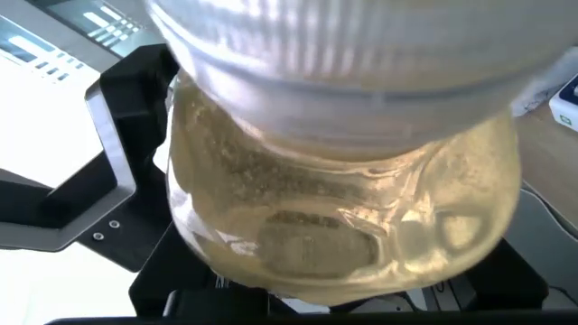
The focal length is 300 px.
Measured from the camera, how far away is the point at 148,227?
27.0 cm

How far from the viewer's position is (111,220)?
253 millimetres

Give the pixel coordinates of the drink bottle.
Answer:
(343,171)
